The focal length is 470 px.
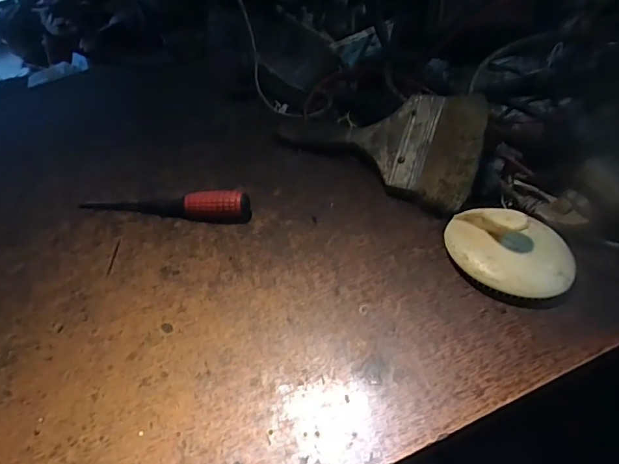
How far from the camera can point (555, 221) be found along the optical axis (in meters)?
0.363

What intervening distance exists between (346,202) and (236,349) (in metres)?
0.166

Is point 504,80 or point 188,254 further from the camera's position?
point 504,80

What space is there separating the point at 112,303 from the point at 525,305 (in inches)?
12.32

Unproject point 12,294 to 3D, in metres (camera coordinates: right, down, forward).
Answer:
(-0.247, 0.052, 0.384)

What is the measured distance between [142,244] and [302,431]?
21.8cm

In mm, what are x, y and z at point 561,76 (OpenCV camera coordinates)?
(251, -155, 473)

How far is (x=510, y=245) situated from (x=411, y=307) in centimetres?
8.7

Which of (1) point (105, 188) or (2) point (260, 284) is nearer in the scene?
(2) point (260, 284)

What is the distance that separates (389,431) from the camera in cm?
28.8

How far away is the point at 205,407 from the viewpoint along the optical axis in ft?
1.006

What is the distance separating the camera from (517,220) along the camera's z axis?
335mm

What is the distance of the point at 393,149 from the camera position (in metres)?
0.426

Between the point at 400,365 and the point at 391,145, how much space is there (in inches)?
7.99

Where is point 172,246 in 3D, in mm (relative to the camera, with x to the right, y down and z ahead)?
(-119, 13, 406)

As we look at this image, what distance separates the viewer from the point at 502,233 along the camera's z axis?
0.343 metres

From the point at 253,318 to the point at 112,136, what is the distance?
1.060 feet

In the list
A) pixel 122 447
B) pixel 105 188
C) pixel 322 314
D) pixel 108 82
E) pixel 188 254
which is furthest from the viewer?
pixel 108 82

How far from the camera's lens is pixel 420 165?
0.410m

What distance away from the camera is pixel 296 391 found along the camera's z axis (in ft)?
1.012

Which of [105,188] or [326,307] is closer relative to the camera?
[326,307]

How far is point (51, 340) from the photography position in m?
0.352

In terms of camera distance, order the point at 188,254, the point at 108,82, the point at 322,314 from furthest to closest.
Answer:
the point at 108,82
the point at 188,254
the point at 322,314
